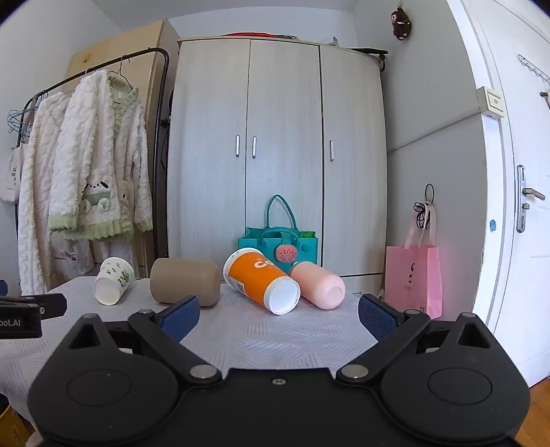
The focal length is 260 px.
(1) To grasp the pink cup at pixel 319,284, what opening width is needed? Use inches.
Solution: 2.3 inches
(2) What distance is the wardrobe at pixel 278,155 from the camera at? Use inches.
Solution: 42.9 inches
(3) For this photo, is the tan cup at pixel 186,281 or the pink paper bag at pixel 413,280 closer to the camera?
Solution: The tan cup
